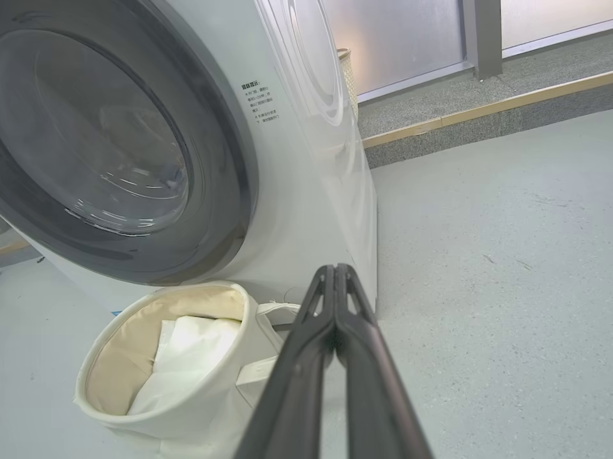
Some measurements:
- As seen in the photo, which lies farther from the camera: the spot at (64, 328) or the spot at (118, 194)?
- the spot at (64, 328)
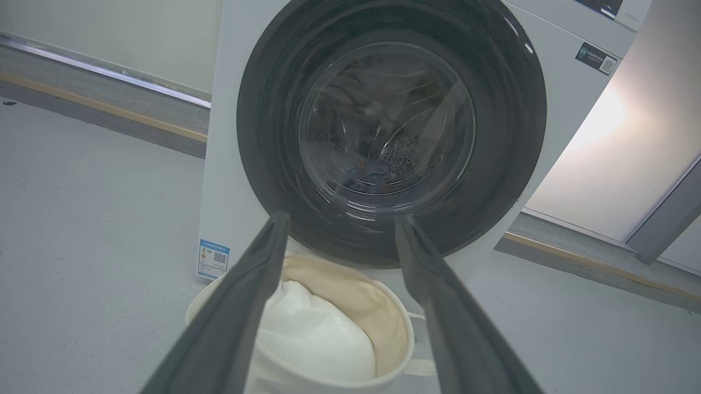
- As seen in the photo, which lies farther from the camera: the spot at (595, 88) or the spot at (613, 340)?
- the spot at (613, 340)
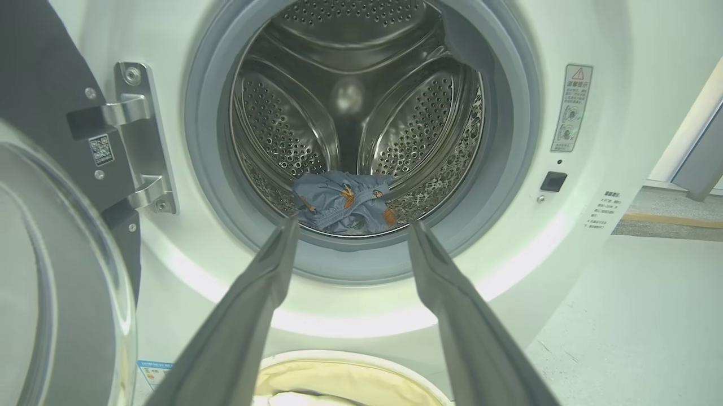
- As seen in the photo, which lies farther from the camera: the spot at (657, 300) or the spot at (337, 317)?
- the spot at (657, 300)
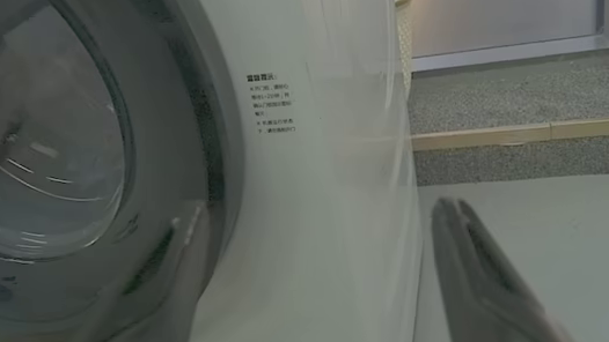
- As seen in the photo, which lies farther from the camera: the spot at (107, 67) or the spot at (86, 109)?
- the spot at (86, 109)
